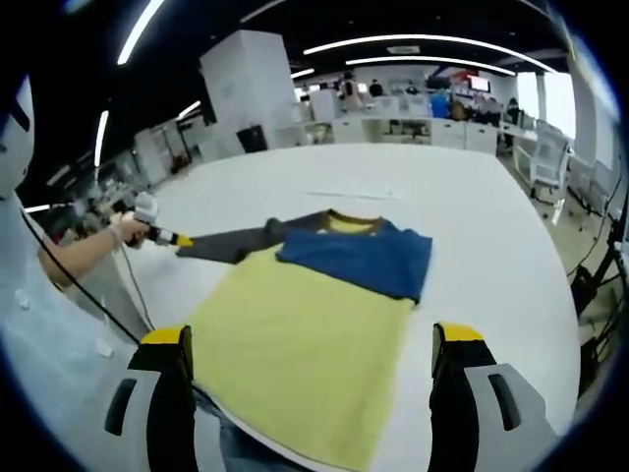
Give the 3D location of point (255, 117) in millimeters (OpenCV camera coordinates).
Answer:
(-806, -1738, 2615)

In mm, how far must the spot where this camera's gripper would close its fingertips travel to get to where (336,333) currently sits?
162

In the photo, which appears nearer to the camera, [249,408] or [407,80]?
[249,408]

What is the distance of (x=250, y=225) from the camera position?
561 mm

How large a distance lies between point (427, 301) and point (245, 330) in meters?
0.285

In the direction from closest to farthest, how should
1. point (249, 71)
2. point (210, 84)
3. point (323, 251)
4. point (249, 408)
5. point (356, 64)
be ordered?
point (249, 408) < point (323, 251) < point (249, 71) < point (210, 84) < point (356, 64)

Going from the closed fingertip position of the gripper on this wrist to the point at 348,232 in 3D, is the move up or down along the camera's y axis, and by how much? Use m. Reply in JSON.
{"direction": "up", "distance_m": 0.064}

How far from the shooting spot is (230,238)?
0.529 metres

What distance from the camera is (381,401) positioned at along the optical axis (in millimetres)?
173

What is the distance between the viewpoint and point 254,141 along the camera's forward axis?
2.605 m

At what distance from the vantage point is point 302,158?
1003 mm

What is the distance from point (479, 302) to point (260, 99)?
3177 millimetres

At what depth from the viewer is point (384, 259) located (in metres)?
0.349

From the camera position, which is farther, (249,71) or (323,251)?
(249,71)

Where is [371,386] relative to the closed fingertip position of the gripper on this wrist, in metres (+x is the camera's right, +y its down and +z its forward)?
(0.061, 0.123, 0.066)

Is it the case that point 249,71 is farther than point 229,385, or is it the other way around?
point 249,71

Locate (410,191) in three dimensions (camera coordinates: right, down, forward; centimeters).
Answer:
(28.3, -12.9, 53.4)

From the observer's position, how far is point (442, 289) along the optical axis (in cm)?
27.5

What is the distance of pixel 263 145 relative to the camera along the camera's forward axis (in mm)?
2748

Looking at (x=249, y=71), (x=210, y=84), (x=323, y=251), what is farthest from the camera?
(x=210, y=84)

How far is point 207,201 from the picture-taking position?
2.732 feet

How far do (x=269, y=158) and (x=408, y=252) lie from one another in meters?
1.045

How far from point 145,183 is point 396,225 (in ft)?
20.677

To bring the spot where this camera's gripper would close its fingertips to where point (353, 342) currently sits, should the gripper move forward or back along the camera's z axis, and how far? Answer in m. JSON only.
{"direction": "forward", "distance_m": 0.122}

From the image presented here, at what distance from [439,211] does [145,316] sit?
0.742m

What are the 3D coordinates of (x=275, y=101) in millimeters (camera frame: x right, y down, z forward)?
(-526, -2048, 2664)

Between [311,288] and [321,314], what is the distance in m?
0.056
